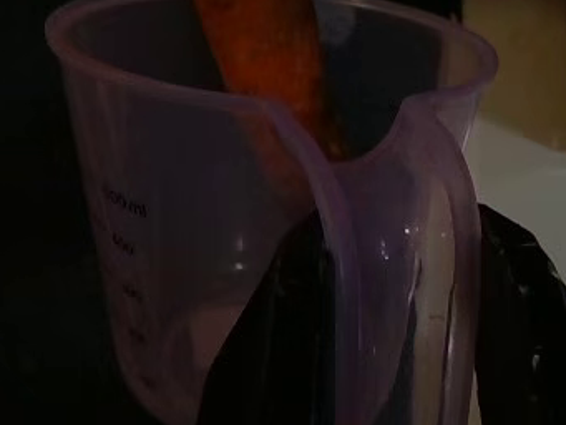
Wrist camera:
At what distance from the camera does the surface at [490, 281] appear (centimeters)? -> 9.2 cm.
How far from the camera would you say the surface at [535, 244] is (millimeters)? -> 87 mm.
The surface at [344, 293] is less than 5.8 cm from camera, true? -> No.
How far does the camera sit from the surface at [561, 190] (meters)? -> 0.620 m.
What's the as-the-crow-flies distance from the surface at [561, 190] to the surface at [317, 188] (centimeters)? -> 58.5 cm.
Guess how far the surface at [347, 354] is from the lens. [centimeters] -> 8.8 cm.
